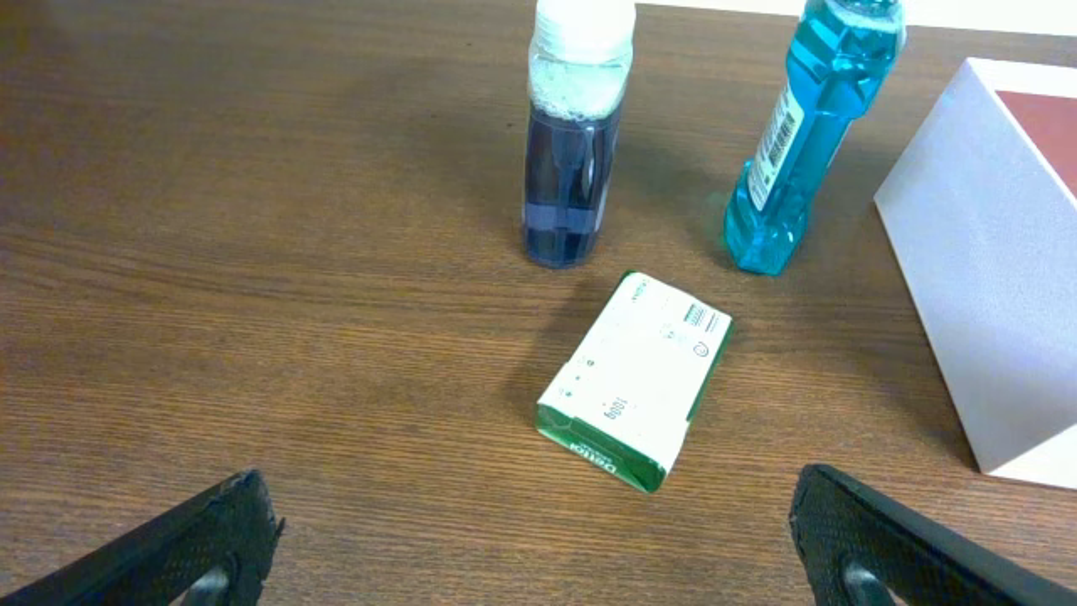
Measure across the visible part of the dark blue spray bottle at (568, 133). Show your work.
Real size ≈ 4.1 cm
Edge pixels: (528, 131), (618, 136)
Size in pixels = √((618 - 528)² + (136 - 131)²) = 90 px
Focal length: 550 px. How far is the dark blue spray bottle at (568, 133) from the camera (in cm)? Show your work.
Depth = focal length × real size / size in pixels = 550 × 4.1 / 90 = 25.1 cm
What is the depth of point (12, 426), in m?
0.227
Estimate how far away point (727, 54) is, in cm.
47.3
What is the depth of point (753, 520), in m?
0.215
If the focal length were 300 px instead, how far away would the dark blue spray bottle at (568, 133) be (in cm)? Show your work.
Depth = focal length × real size / size in pixels = 300 × 4.1 / 90 = 13.7 cm
